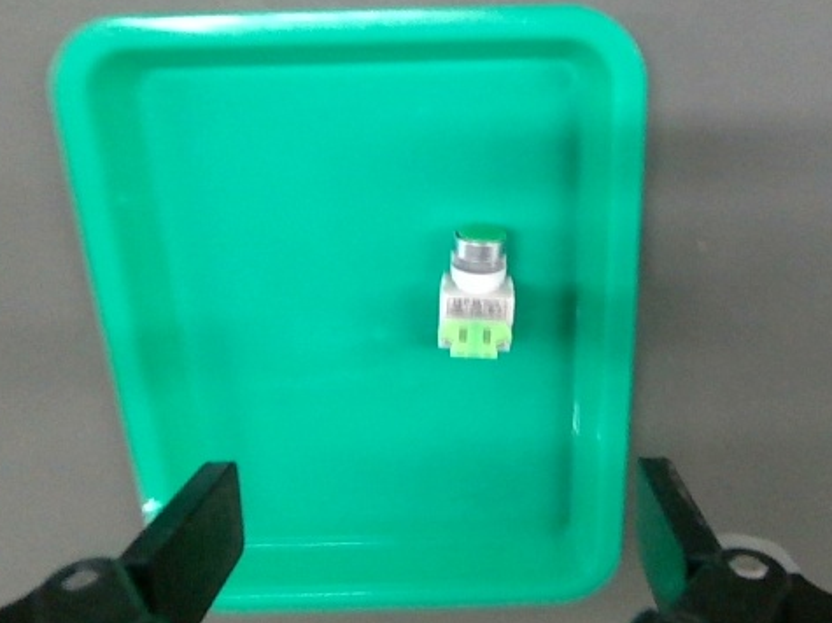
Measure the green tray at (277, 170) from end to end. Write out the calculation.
Actual size: about 26.5 cm
Opposite edges: (100, 316), (635, 301)
Size in pixels = sqrt((635 - 100)^2 + (316 - 301)^2) = 535 px
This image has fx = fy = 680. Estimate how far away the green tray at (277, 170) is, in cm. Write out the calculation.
Distance = focal length * actual size / size in pixels = 680 * 26.5 / 535 = 33.7 cm
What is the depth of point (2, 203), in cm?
34.2
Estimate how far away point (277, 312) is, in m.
0.364
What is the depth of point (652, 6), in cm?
31.9
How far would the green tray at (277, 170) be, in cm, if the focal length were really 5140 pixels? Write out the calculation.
Distance = focal length * actual size / size in pixels = 5140 * 26.5 / 535 = 254.6 cm
